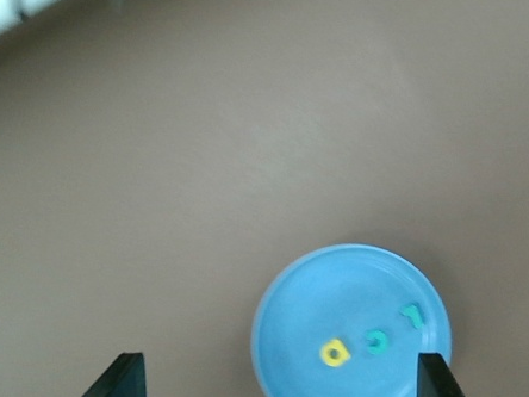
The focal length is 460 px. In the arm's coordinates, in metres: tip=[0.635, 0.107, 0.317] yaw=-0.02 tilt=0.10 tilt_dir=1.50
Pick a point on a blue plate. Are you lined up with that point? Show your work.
Blue plate: at (291, 303)
Where the gripper would land: (302, 250)
Error right in the image ~ -0.012 m
Error up in the image ~ -0.054 m
Image right, in the arm's axes = (cos(yaw), sin(yaw)) = (cos(-0.02), sin(-0.02)) = (1.000, -0.020)
Image up, in the arm's axes = (-sin(yaw), cos(yaw)) = (0.020, 1.000)
Move = error right * image right + error up * image up = -0.012 * (1.000, -0.020) + (-0.054) * (0.020, 1.000) = (-0.013, -0.054) m
Goal = tip + move = (0.635, 0.107) + (-0.013, -0.054) = (0.622, 0.053) m
Length of the move = sqrt((-0.013)**2 + (-0.054)**2) = 0.056 m
Lined up (within 0.02 m)? 0.056 >= 0.02, so no
